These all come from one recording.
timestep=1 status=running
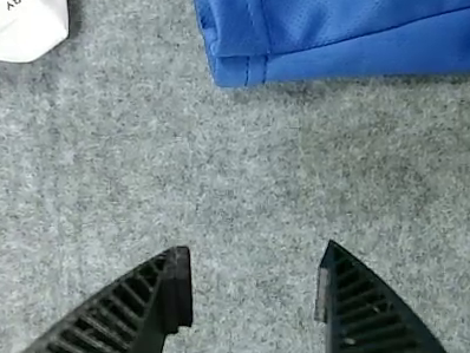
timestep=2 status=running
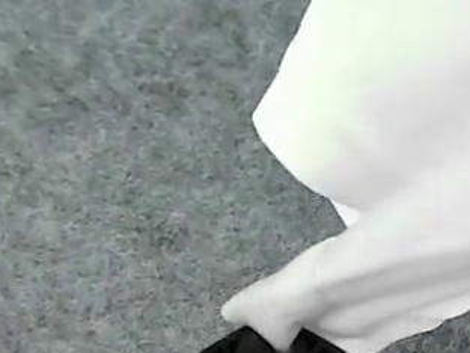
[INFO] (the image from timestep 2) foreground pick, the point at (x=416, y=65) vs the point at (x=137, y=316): the point at (x=416, y=65)
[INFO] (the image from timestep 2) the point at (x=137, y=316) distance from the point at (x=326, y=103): 72 mm
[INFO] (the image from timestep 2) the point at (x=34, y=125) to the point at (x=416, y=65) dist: 86 mm
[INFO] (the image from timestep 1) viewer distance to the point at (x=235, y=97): 188 mm
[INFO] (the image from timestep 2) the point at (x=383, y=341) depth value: 153 mm
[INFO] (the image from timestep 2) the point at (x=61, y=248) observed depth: 170 mm
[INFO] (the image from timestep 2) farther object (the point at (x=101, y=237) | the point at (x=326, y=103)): the point at (x=101, y=237)
